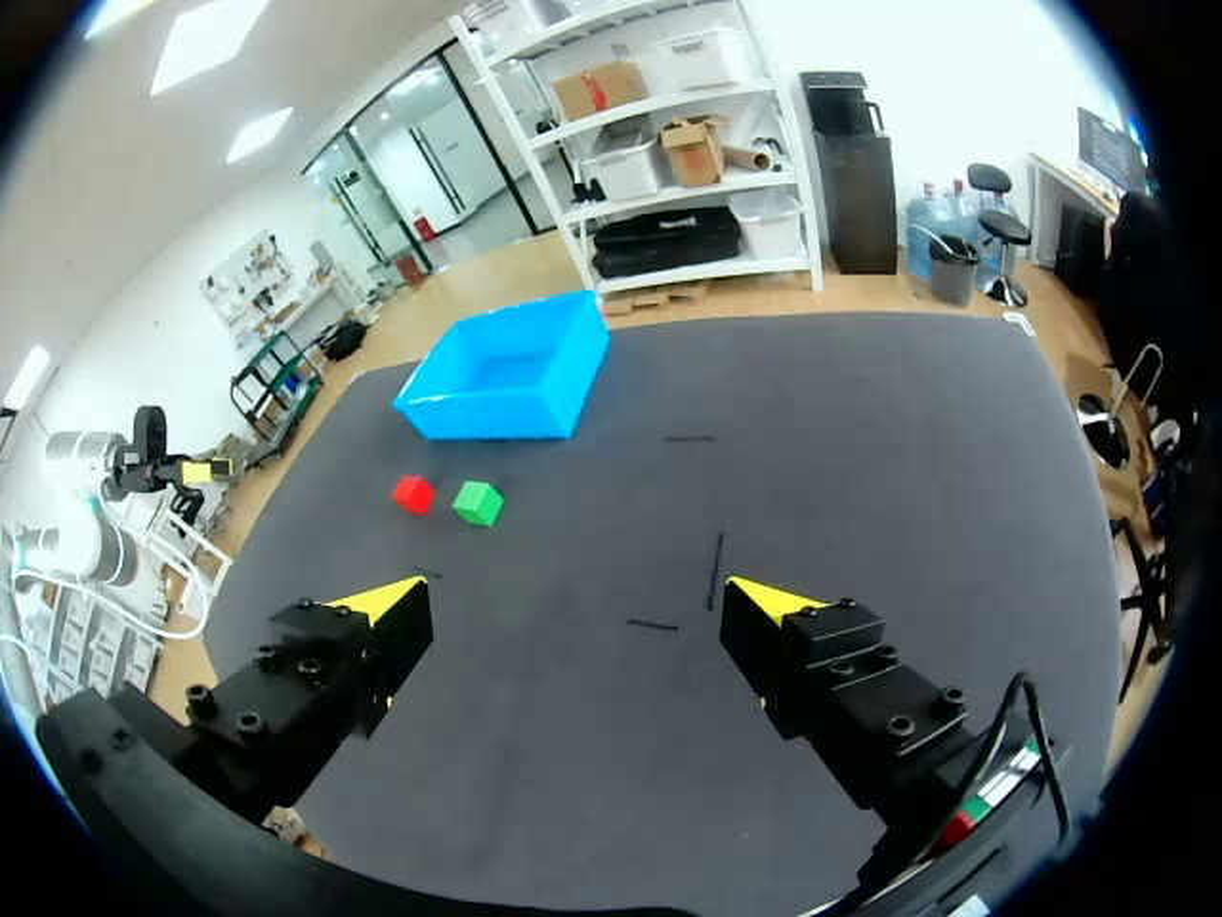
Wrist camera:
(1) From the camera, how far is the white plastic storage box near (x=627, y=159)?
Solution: 1.308 m
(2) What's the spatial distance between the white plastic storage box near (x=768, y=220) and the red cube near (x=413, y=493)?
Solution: 1.682 m
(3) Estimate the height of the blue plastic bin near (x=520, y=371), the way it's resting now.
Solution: 0.074 m
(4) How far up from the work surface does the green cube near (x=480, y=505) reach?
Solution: 0.027 m
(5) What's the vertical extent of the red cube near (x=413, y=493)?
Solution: 0.028 m
